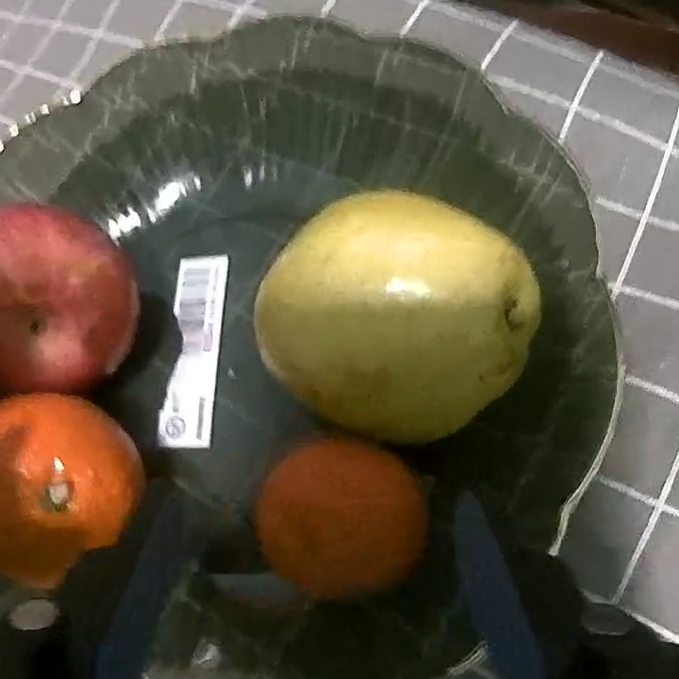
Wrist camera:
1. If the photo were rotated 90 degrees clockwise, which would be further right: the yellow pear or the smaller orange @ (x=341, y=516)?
the yellow pear
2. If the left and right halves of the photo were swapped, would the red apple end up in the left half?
no
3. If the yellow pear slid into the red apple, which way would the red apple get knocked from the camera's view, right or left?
left
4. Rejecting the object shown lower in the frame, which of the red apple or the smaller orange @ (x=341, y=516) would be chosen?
the red apple
